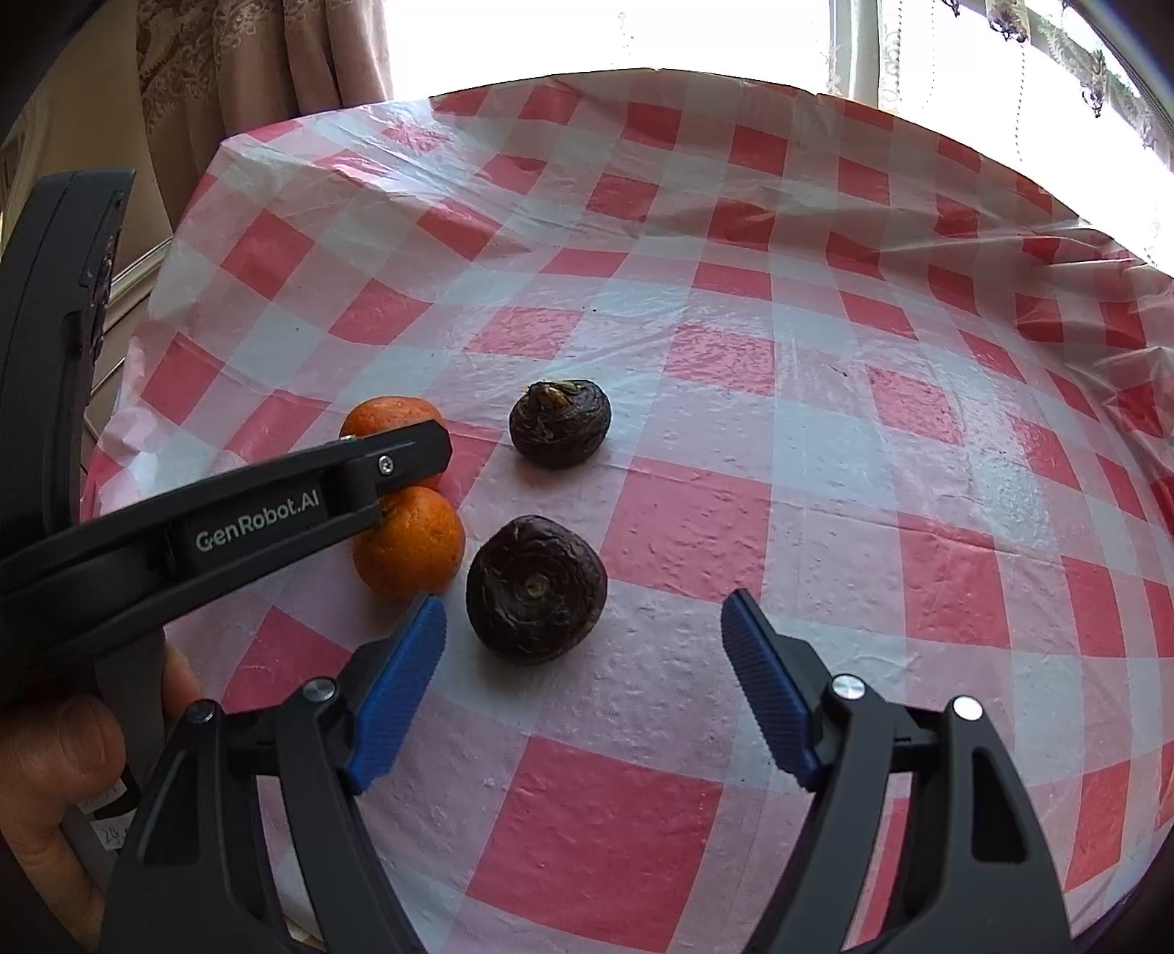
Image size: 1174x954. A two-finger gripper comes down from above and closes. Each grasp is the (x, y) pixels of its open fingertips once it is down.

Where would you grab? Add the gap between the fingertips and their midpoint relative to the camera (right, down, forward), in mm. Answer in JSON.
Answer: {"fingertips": [[442, 637], [637, 573]], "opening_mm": 63, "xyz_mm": [-14, 37, 133]}

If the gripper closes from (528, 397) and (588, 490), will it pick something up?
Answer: Yes

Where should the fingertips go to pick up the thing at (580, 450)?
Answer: [[518, 390], [609, 500]]

